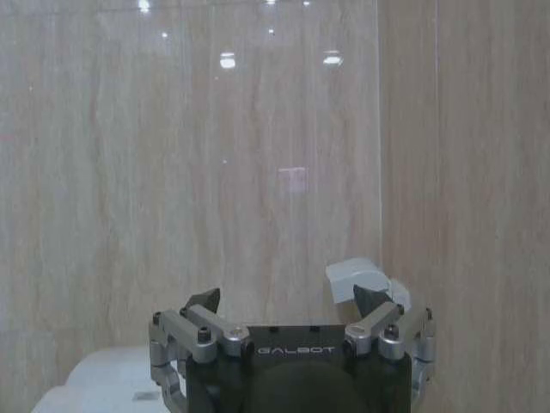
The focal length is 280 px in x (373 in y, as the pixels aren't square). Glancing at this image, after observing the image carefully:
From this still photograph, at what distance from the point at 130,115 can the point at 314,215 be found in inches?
19.46

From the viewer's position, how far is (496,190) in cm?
31.0

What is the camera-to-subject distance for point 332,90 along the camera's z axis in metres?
0.681

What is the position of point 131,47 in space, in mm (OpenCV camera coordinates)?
(-364, -305, 693)

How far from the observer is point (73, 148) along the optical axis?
0.691 m

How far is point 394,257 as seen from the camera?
0.601m

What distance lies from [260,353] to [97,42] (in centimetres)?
80.8

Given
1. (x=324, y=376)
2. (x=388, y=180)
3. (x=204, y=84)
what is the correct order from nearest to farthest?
(x=324, y=376)
(x=388, y=180)
(x=204, y=84)

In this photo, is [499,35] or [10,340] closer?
[499,35]

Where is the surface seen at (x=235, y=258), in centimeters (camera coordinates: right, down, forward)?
(-10.3, 8.8, 68.2)

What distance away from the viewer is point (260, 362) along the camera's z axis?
0.120 m

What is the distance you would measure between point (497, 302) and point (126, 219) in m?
0.728

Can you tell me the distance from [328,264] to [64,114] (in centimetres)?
71.7

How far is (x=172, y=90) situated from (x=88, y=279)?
0.405 metres

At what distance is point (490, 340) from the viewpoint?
320 mm

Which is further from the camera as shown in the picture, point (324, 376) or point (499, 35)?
point (499, 35)

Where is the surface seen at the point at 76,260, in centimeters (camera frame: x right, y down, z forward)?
(-49.6, 9.3, 67.9)

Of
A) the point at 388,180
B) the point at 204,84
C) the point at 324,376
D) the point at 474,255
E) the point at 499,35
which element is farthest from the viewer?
the point at 204,84

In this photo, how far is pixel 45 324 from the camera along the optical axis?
67.2 centimetres

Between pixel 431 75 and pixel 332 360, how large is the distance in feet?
1.473

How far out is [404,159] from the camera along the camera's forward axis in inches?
21.52

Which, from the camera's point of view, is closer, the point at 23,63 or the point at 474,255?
the point at 474,255

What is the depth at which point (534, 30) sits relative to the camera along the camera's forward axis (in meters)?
0.265
